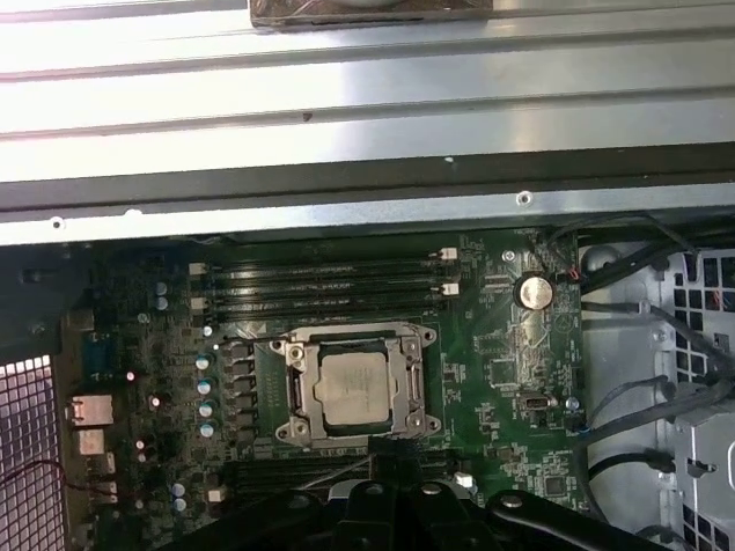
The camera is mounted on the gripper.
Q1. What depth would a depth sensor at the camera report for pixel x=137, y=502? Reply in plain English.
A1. The distance between the lens and pixel x=137, y=502 is 0.276 metres.

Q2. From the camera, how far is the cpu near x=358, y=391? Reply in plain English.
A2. The depth of the cpu near x=358, y=391 is 0.279 metres.

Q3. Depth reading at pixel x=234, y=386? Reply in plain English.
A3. In camera coordinates, pixel x=234, y=386 has a depth of 0.281 metres.

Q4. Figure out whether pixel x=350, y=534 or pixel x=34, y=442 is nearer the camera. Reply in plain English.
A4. Checking pixel x=34, y=442 against pixel x=350, y=534, the one with less depth is pixel x=350, y=534.

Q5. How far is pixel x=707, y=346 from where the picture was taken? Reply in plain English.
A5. Pixel x=707, y=346 has a depth from the camera of 0.260 metres.

